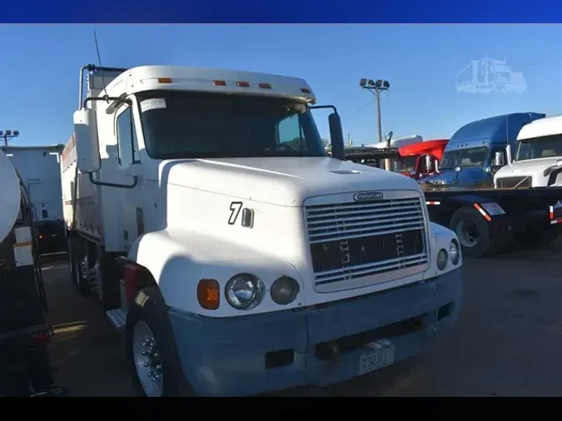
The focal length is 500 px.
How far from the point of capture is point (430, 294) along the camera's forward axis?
3723 mm

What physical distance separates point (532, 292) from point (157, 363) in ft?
18.0

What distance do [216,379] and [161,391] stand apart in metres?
0.84

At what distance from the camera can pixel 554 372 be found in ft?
14.3

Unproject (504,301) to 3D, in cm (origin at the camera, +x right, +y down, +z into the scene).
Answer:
(292, 119, 653)

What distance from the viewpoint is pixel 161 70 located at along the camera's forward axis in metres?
4.68

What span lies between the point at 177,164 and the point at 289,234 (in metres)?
1.41

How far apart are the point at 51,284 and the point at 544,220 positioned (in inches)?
367

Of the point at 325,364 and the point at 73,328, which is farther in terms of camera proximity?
the point at 73,328

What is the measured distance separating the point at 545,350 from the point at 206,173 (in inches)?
145

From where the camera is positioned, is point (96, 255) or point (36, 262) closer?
point (36, 262)

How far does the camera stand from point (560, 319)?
18.8 ft

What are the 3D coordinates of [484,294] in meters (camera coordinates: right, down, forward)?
(2.82, 1.17, 6.91)

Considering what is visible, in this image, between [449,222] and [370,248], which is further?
[449,222]

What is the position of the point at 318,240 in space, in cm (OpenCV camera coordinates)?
(25, 20, 328)

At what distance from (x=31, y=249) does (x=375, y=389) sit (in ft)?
9.65

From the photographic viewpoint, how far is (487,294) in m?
6.95

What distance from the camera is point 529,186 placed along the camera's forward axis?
11.3 m

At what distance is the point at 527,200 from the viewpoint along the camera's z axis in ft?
31.3

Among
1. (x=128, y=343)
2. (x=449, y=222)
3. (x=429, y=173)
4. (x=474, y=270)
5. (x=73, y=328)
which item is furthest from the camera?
(x=429, y=173)

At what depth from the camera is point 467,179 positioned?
1458cm

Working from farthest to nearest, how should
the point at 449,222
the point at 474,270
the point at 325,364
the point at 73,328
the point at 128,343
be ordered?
1. the point at 449,222
2. the point at 474,270
3. the point at 73,328
4. the point at 128,343
5. the point at 325,364

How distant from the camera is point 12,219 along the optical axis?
3740 millimetres
